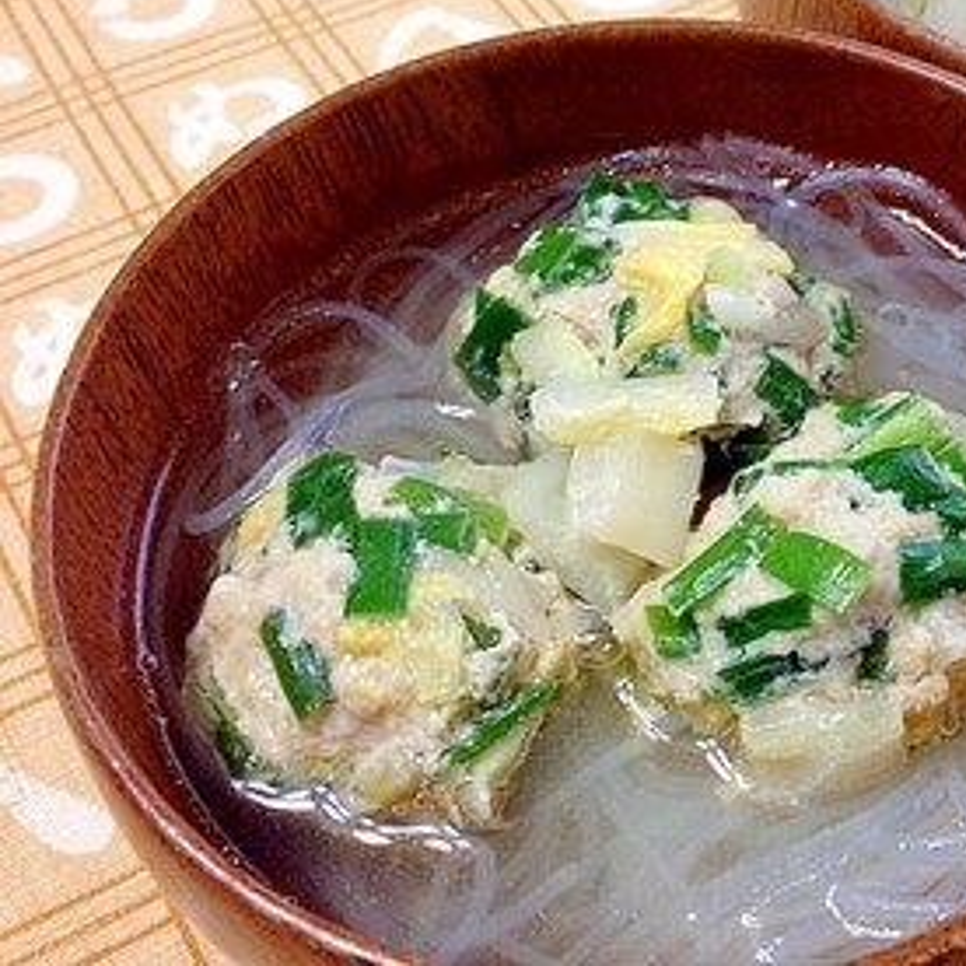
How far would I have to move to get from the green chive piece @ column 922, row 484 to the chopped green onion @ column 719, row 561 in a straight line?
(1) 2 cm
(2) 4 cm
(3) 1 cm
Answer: (1)
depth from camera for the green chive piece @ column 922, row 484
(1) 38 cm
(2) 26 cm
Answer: (2)
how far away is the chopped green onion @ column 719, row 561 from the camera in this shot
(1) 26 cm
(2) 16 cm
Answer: (1)
